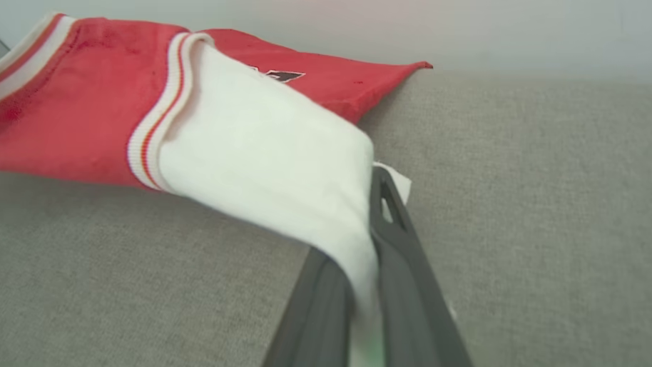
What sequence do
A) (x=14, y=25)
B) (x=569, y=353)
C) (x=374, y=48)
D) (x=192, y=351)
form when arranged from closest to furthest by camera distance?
(x=569, y=353) → (x=192, y=351) → (x=374, y=48) → (x=14, y=25)

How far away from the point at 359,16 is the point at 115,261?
392mm

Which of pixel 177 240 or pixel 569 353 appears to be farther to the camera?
pixel 177 240

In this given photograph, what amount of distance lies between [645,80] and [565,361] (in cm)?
42.7

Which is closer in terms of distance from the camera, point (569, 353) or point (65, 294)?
point (569, 353)

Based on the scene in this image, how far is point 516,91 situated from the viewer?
0.894 ft

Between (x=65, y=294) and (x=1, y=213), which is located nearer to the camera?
(x=65, y=294)

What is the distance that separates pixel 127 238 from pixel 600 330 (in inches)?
11.22

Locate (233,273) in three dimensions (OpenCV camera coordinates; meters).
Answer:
(-0.054, 0.053, 0.216)

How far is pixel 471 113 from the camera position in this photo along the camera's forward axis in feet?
0.86

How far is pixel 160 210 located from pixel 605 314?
278 millimetres

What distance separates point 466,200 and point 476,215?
0.01m

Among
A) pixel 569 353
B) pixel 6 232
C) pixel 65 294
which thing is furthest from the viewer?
pixel 6 232

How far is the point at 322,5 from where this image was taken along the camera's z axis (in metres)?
0.46

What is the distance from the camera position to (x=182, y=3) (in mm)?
537

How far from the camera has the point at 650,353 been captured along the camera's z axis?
148 mm

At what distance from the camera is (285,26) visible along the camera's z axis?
507 mm

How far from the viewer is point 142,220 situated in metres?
0.26

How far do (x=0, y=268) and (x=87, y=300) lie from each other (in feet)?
0.29

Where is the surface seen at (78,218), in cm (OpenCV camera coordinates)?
(-18.2, 2.5, 27.3)

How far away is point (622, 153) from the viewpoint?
212mm

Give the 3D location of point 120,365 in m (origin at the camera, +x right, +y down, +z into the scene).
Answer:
(-0.110, 0.098, 0.201)

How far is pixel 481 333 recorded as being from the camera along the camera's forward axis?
16.9cm
